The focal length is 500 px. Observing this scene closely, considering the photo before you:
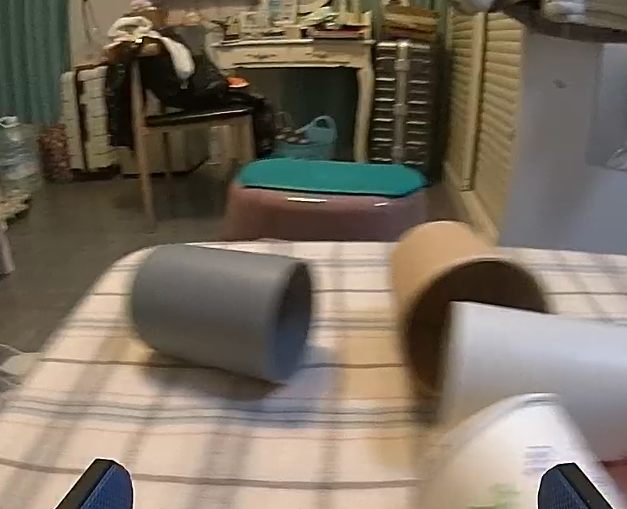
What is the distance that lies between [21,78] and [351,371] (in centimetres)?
355.9

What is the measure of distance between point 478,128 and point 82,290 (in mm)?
1589

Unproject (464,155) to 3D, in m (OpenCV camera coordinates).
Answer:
(0.644, -0.441, 2.064)

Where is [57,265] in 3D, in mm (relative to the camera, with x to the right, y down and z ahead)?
(-936, 14, 1656)

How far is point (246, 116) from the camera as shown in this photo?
5.738ft

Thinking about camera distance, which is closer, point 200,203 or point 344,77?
point 200,203

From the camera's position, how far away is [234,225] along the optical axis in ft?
2.656

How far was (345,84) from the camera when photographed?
243.0cm

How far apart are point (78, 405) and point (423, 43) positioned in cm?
228.0

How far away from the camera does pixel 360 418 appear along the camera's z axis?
255 mm

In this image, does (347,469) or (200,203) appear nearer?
(347,469)

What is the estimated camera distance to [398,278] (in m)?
0.286

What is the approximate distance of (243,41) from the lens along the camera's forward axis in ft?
7.394

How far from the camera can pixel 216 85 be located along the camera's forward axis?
1.774m

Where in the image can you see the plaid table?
(223, 499)

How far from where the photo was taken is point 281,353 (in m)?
0.295

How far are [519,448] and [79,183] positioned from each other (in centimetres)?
289.7

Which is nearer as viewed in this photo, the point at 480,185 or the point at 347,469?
the point at 347,469
